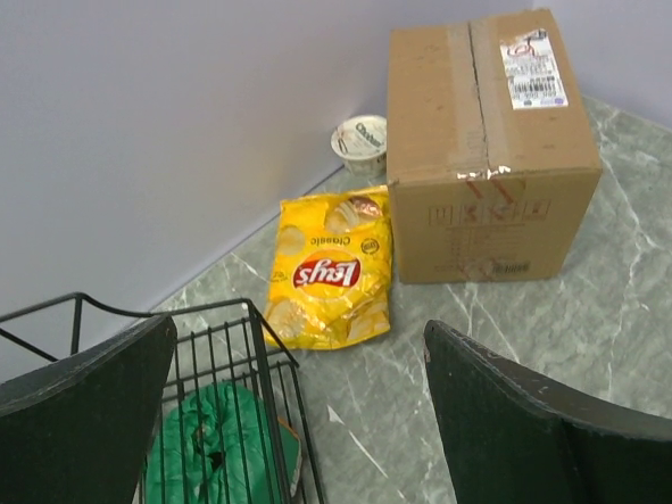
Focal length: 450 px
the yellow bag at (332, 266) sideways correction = 2.5 cm to the right
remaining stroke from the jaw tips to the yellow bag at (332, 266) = 29.2 cm
